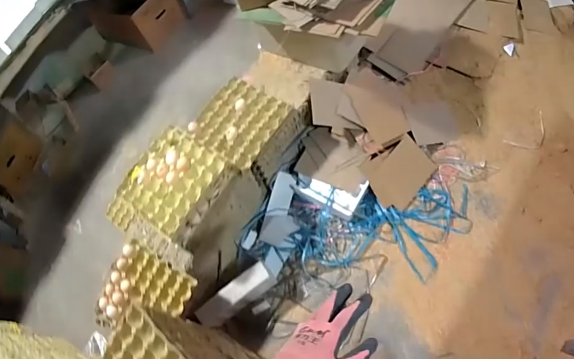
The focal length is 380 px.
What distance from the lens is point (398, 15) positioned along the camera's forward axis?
1747 millimetres

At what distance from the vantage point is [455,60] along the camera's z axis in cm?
165.6

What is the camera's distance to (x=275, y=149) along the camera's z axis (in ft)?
4.504

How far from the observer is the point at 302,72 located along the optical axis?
142.0cm

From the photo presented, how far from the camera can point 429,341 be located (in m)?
1.208

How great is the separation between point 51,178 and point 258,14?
1.499 m

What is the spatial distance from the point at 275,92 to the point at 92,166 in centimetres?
115.1

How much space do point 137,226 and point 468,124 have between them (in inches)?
55.70

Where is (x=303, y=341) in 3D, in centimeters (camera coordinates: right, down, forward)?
(1.4, 17.9, 39.8)

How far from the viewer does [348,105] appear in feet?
4.792

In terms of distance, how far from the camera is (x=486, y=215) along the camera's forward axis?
1372 millimetres

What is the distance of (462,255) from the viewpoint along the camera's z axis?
4.359 feet

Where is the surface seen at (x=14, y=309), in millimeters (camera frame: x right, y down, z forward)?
(-1621, 630, 1691)

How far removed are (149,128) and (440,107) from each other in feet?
4.637

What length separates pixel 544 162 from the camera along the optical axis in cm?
142.4

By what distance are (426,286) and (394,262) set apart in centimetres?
15.0

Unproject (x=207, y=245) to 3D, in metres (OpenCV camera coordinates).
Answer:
(-0.272, 0.211, 1.256)
